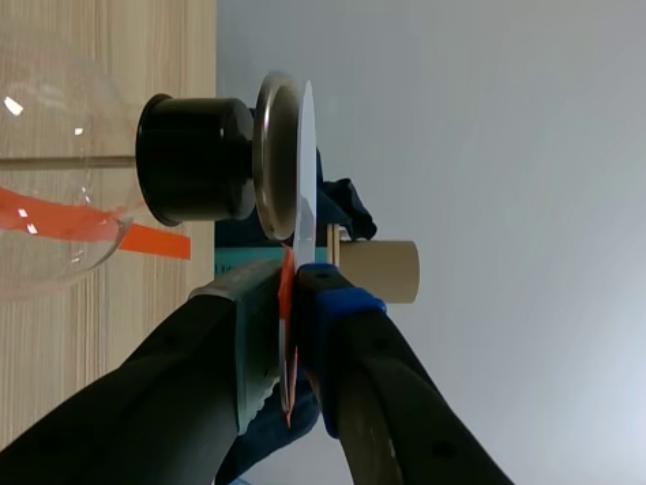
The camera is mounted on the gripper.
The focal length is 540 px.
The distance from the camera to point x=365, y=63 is 0.975 m.
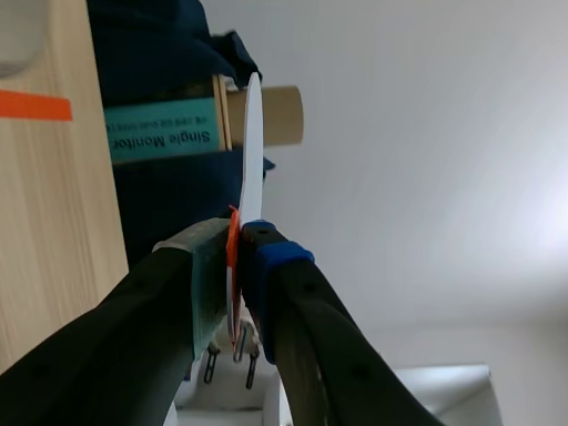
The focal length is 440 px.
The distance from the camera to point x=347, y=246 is 1.666 m.
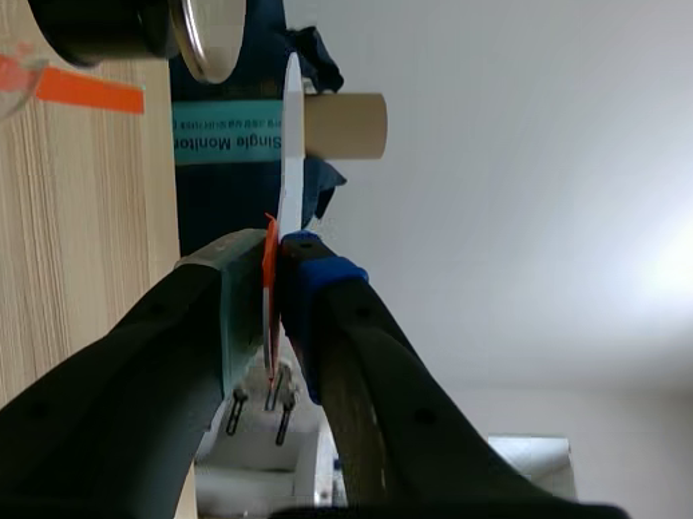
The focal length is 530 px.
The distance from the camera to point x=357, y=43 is 1.005 m.
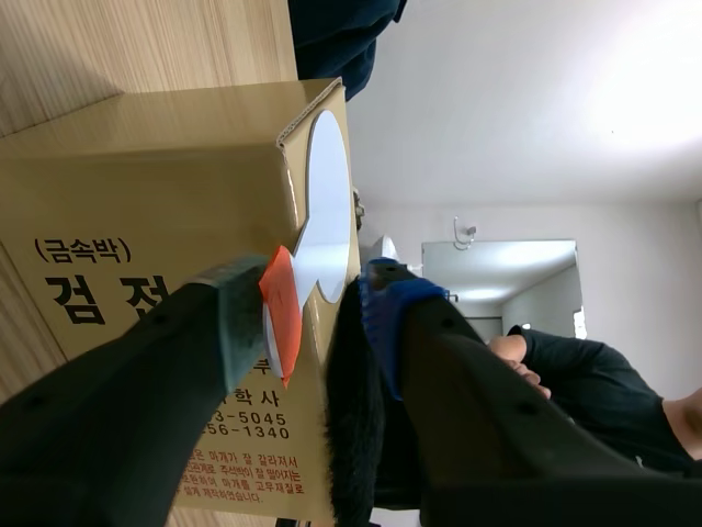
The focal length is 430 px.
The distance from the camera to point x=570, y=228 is 2.391 m.
